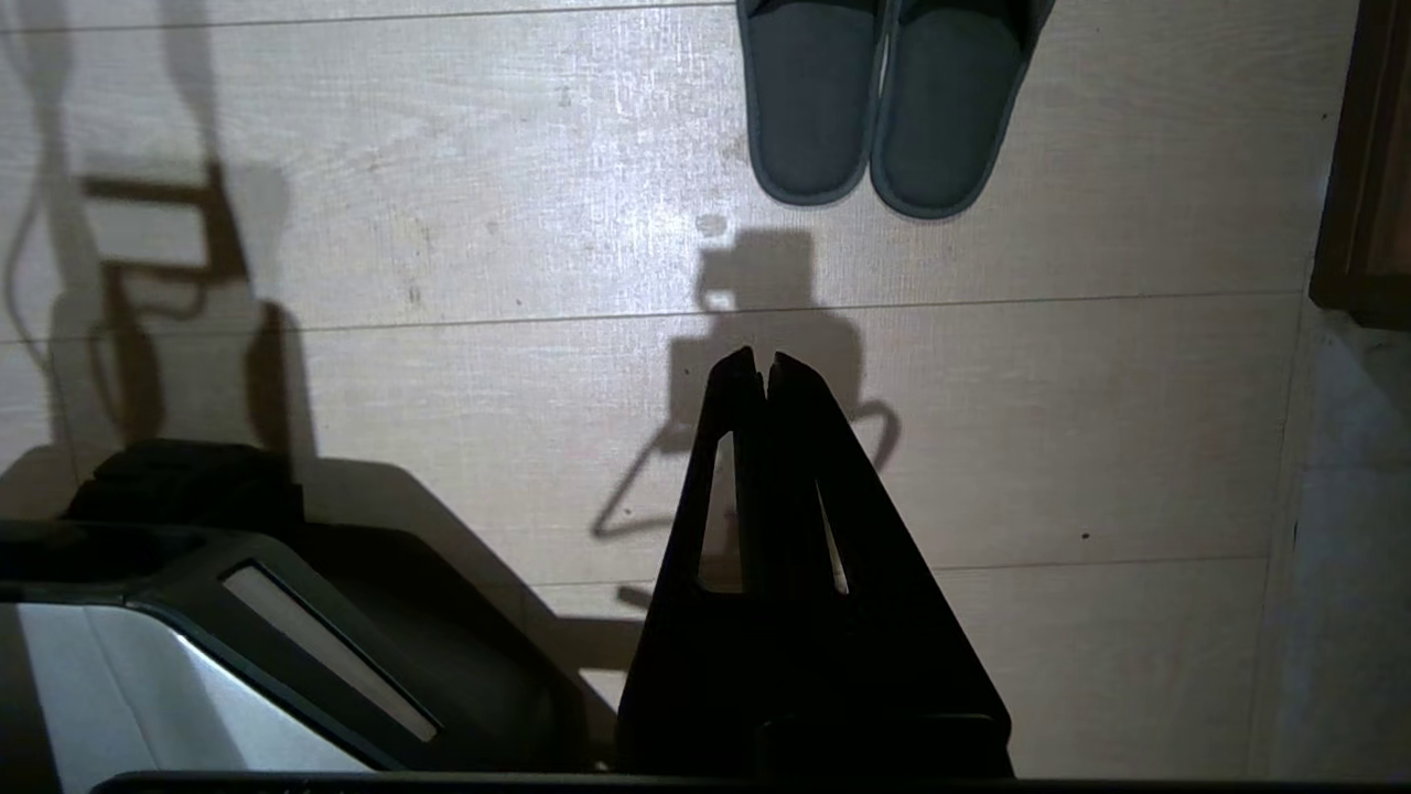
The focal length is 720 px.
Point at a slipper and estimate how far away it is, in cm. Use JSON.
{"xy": [962, 42], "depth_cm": 44.2}
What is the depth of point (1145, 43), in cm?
45.9
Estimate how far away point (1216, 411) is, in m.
0.51
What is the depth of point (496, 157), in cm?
47.2
